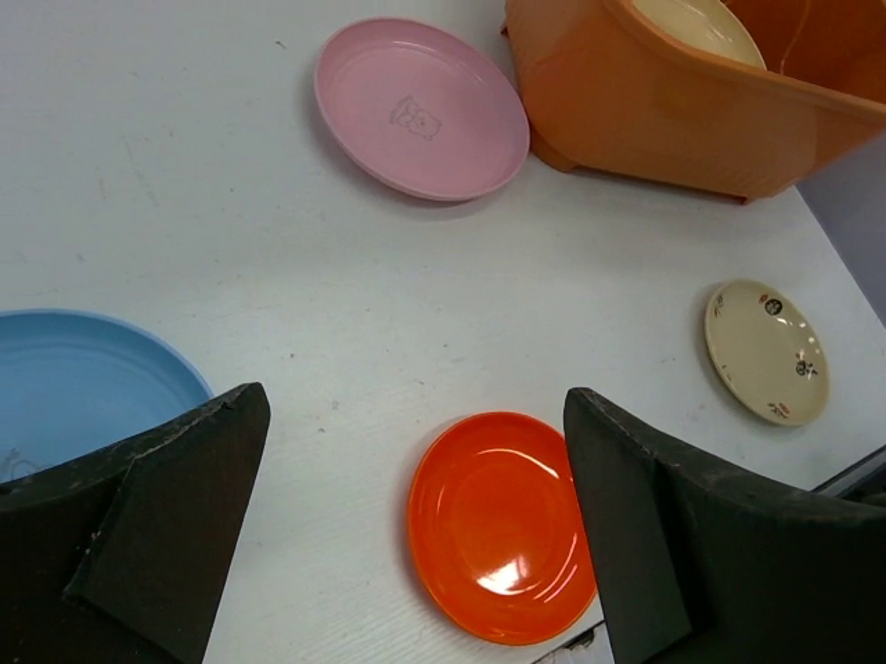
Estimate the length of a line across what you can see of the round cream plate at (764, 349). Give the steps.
Real size ≈ 14.9 cm
Edge pixels: (717, 292), (818, 417)
Apparent size = √((818 − 717)² + (417 − 292)²) = 161 px
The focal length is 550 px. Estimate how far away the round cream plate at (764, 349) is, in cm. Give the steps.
Distance from the camera = focal length × real size ÷ apparent size = 550 × 14.9 ÷ 161 = 50.9 cm
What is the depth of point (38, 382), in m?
0.312
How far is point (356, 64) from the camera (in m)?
0.492
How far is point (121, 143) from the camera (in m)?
0.389
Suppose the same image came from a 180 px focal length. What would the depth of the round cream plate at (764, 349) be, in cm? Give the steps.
Distance from the camera = focal length × real size ÷ apparent size = 180 × 14.9 ÷ 161 = 16.7 cm
